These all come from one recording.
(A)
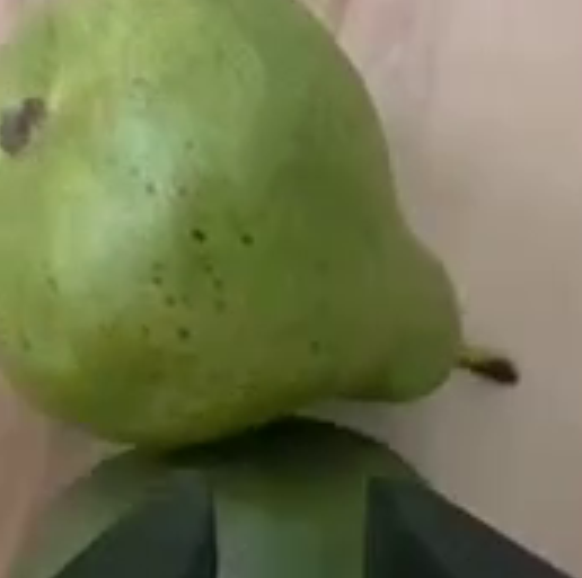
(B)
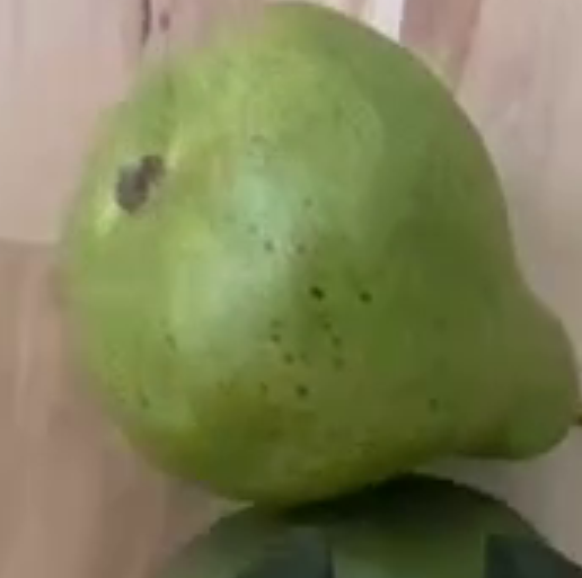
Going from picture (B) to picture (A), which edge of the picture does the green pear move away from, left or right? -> right
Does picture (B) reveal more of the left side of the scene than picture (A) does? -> yes
